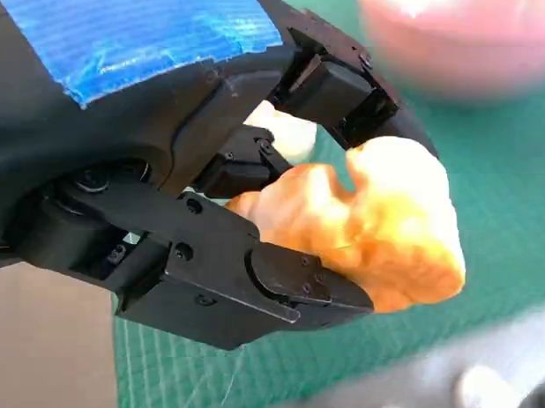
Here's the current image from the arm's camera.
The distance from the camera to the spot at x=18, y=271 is 261mm.
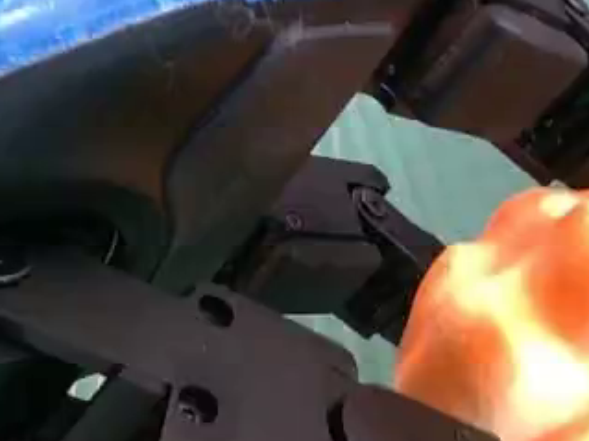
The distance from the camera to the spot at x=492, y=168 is 261mm.
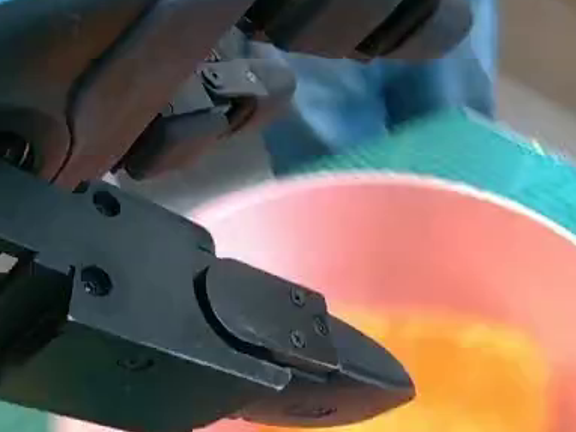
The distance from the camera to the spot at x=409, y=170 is 436mm.
